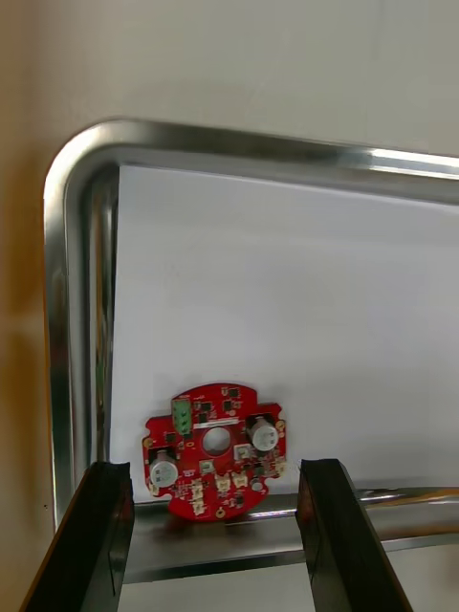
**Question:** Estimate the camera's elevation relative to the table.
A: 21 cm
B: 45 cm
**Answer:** A

